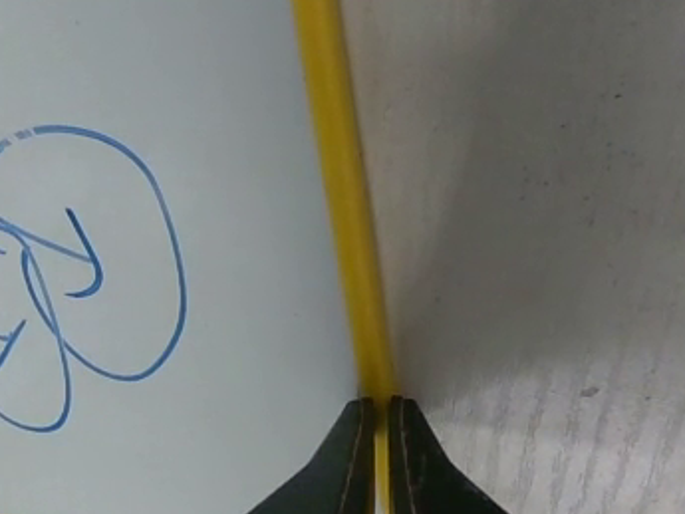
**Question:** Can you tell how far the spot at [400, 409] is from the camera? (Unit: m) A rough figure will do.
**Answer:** Depth: 0.14 m.

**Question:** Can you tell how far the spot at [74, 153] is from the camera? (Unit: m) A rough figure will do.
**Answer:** Depth: 0.15 m.

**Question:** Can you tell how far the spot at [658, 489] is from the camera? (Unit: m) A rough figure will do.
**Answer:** Depth: 0.14 m.

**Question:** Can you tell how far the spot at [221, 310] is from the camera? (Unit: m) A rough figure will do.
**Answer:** Depth: 0.15 m.

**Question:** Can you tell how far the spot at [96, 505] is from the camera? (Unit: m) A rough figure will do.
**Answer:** Depth: 0.20 m.

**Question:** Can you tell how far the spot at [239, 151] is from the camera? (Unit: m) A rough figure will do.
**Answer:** Depth: 0.14 m.

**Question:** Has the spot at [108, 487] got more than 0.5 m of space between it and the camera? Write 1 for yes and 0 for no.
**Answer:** 0

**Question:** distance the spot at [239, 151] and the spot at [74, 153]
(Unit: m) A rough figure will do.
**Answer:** They're about 0.03 m apart.

